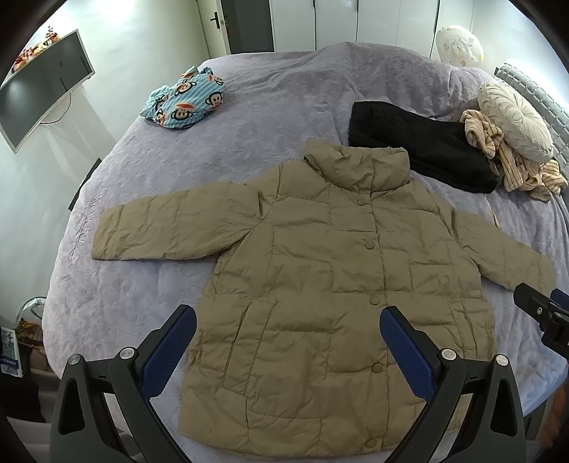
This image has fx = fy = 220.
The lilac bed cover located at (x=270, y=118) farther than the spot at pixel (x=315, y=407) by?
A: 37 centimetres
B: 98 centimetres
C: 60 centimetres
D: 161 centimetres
A
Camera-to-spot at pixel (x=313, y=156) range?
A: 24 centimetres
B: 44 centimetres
B
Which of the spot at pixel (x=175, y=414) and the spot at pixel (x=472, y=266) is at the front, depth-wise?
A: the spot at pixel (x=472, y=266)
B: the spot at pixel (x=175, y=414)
B
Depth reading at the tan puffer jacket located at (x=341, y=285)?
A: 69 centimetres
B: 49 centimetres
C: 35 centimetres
C
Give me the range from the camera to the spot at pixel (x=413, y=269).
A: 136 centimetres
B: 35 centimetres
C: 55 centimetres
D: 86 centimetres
B
